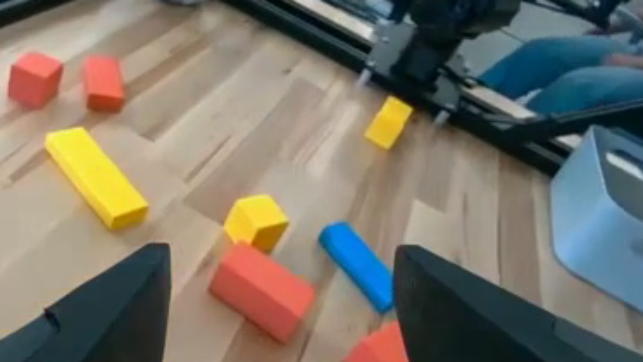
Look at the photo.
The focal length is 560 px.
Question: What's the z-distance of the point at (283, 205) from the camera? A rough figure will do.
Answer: 464mm

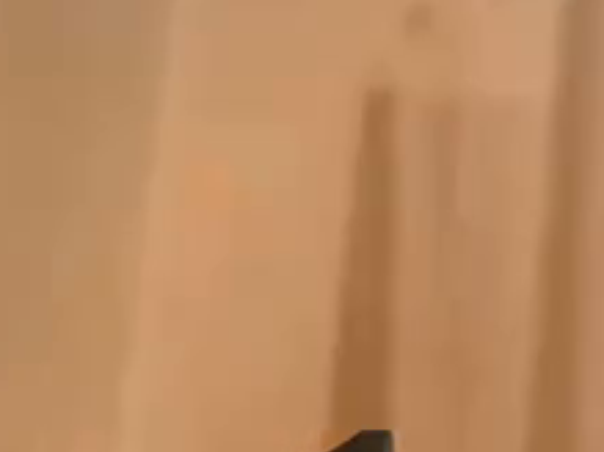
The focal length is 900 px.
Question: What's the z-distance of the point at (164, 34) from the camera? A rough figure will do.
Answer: 218mm

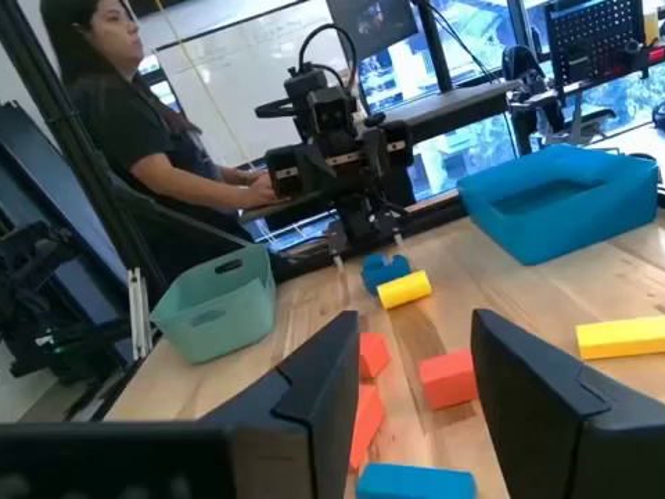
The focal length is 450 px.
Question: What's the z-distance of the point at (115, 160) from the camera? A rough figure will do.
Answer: 891mm

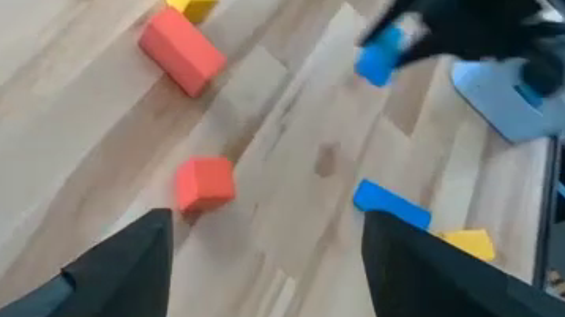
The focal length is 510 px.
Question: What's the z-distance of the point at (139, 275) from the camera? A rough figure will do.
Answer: 75mm

